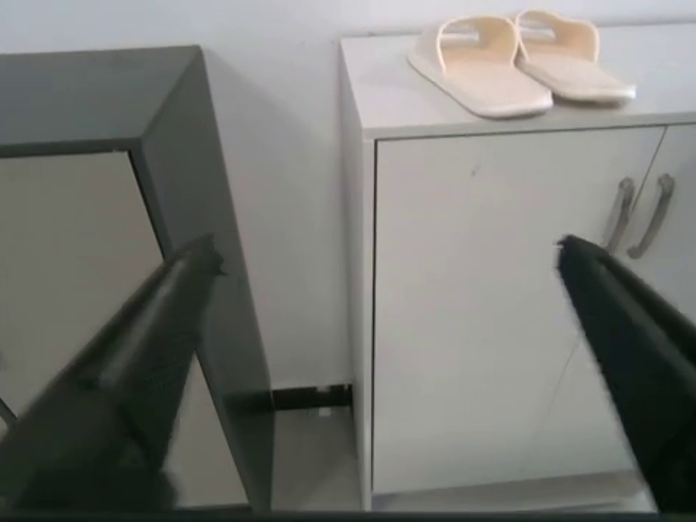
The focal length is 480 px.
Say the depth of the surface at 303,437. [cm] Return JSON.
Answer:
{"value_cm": 91.2}
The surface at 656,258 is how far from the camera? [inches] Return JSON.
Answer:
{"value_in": 17.7}
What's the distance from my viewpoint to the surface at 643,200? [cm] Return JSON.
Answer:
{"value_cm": 40.7}
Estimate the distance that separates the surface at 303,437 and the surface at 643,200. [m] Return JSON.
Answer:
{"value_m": 0.724}
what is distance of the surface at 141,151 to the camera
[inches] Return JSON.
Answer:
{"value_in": 13.3}
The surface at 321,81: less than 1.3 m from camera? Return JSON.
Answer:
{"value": true}
